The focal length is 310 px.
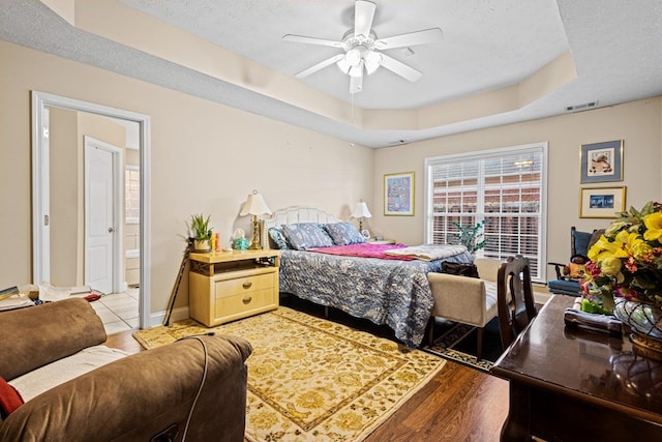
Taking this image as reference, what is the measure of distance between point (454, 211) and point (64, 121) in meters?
5.53

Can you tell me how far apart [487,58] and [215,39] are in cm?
264

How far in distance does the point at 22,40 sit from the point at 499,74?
435 centimetres

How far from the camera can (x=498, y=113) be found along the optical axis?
3.94 m

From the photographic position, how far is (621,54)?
96.7 inches

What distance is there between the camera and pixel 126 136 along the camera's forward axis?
206 inches

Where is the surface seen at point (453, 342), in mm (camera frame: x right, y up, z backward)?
(1101, -1087, -2799)

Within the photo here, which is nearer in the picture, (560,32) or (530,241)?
(560,32)

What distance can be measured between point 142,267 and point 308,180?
99.3 inches

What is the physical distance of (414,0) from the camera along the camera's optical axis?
228 cm

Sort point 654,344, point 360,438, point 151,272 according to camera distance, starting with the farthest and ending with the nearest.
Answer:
point 151,272 → point 360,438 → point 654,344

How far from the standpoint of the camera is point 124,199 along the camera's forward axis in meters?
4.61

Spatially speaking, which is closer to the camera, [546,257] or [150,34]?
[150,34]

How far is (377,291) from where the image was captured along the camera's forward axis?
2934 millimetres

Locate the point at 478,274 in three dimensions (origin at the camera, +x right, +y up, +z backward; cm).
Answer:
(152, -56, -322)

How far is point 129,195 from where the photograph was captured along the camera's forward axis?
19.1 feet

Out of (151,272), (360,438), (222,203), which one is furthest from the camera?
(222,203)

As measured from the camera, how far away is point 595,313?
3.93 ft

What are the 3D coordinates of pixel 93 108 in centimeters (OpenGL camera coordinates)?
(-211, 100, -276)

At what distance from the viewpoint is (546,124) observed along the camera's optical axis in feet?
13.3

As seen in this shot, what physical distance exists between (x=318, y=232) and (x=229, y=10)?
8.82 feet

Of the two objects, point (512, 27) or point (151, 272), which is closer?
point (512, 27)

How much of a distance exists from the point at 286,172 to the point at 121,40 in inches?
93.2
